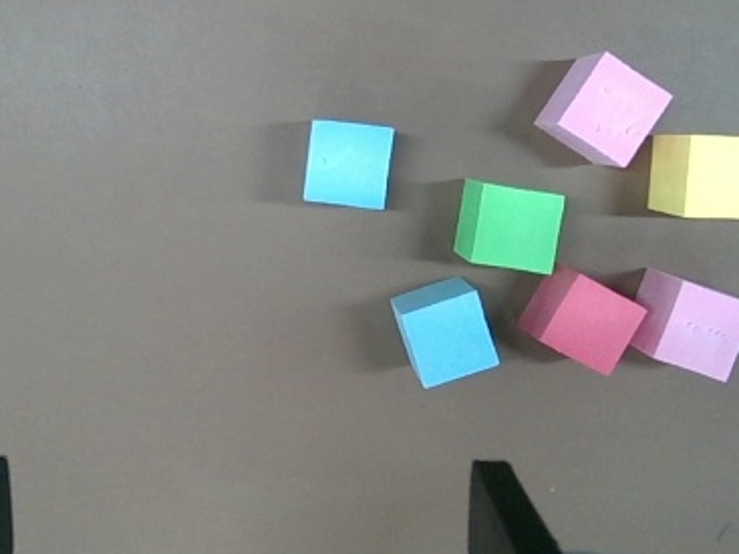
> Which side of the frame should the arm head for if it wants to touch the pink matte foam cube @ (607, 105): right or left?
Right.
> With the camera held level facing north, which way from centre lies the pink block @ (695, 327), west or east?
East.
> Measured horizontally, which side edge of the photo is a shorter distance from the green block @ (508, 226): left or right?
Right.
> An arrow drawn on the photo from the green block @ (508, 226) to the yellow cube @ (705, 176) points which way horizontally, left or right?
Right.
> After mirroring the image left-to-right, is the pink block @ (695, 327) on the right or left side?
Left.
